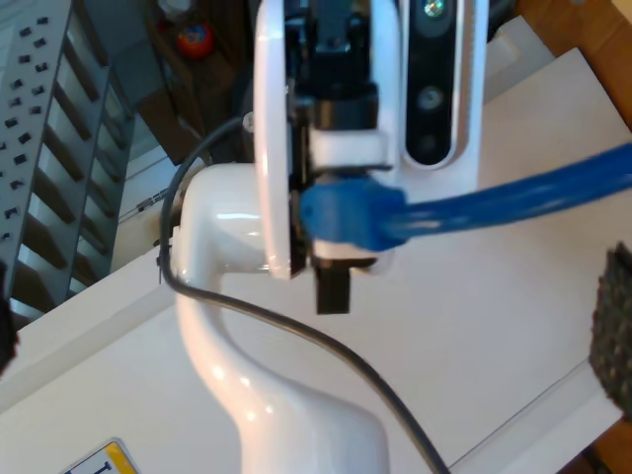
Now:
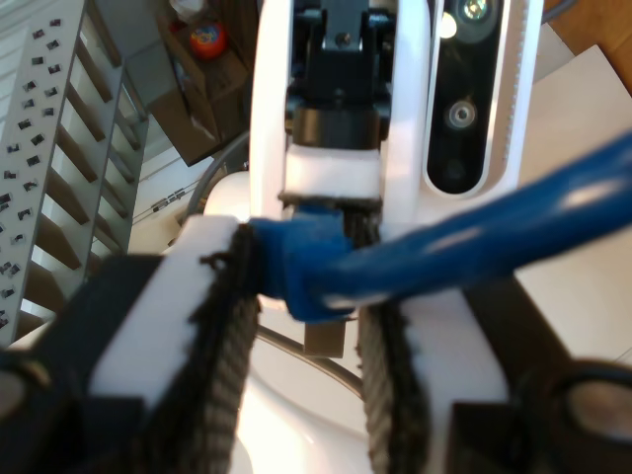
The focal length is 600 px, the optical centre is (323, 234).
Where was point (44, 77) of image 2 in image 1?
[31, 75]
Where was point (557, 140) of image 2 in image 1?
[538, 140]
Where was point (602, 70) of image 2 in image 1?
[582, 72]
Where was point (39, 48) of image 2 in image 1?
[26, 47]
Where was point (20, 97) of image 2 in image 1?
[7, 95]
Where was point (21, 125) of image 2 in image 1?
[8, 124]
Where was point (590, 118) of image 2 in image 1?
[570, 119]
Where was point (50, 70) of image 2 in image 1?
[37, 68]
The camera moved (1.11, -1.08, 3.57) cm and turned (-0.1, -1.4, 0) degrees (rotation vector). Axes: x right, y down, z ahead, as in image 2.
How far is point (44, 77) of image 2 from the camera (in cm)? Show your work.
Match in image 1: (31, 75)
Lens distortion: small
Without the rotation = (31, 75) rotated by (0.1, 1.4, 0) degrees = (49, 76)
Shift in x = 49 - 44 = 5 px, too small to triangulate
Depth ≈ 304.2 cm
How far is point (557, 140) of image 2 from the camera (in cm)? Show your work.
Match in image 1: (538, 140)
Lens distortion: small
Without the rotation = (538, 140) rotated by (0.1, 1.4, 0) degrees = (555, 138)
Shift in x = 555 - 557 = -2 px, too small to triangulate
Depth ≈ 170.1 cm
